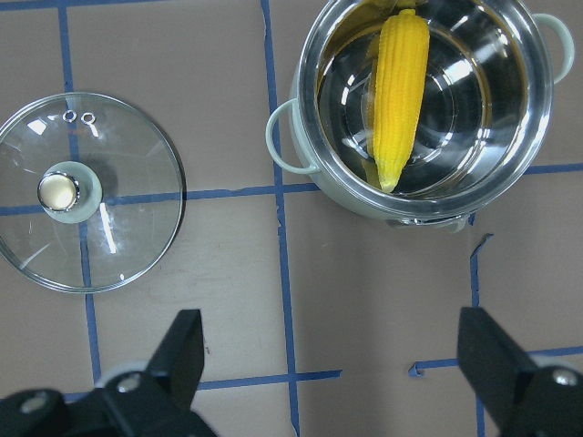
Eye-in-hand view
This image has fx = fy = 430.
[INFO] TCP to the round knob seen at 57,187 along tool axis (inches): 11
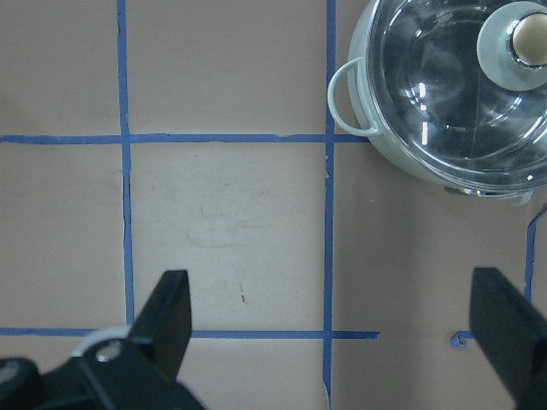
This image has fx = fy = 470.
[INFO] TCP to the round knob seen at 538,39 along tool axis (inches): 8
